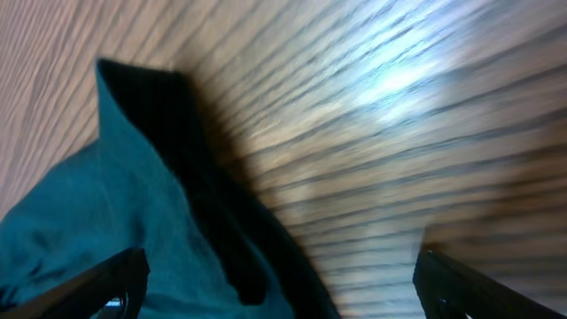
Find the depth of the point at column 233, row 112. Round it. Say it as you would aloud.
Thirteen centimetres
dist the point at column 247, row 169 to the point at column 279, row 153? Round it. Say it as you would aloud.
Two centimetres
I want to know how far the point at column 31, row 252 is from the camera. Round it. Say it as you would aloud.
Twenty-nine centimetres
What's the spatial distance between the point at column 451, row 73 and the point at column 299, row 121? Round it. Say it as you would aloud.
Five centimetres
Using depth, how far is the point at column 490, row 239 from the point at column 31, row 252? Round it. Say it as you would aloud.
Thirty-nine centimetres
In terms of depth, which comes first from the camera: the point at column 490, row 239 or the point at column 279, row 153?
The point at column 490, row 239
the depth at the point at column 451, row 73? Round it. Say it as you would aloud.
Eight centimetres
